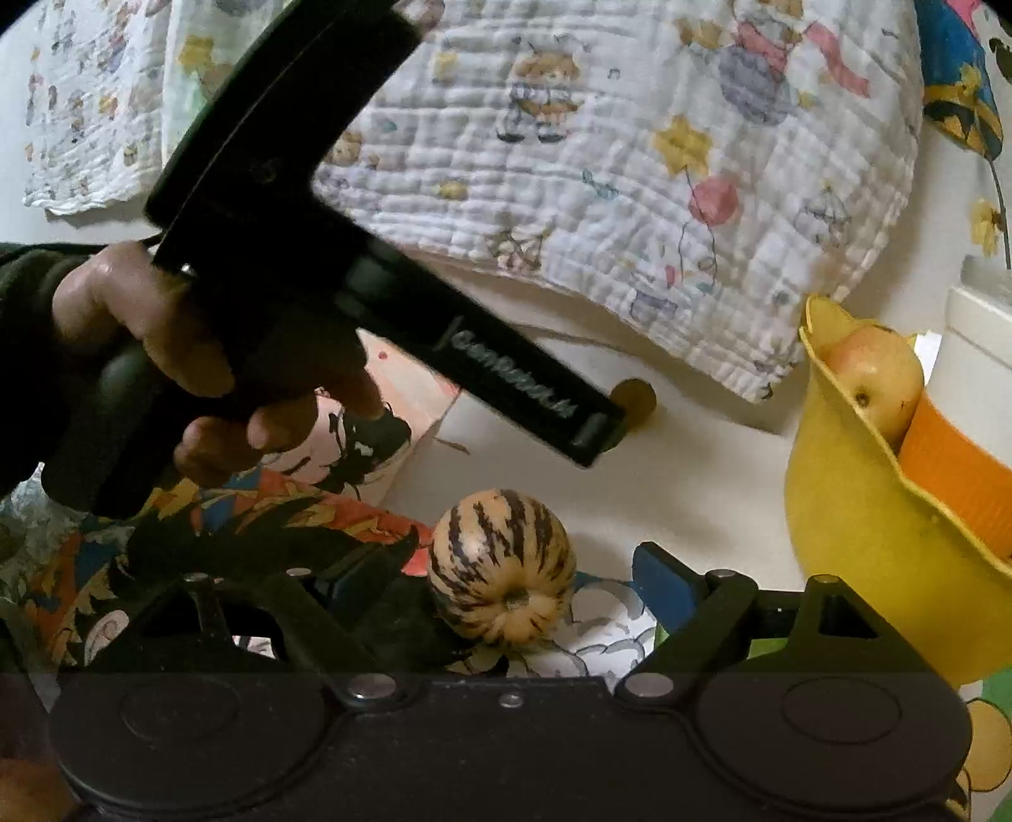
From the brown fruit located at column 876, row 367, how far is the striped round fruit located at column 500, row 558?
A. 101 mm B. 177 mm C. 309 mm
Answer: B
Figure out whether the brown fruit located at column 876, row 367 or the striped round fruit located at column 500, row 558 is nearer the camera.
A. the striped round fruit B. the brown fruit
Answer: A
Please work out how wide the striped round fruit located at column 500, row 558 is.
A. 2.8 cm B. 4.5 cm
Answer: B
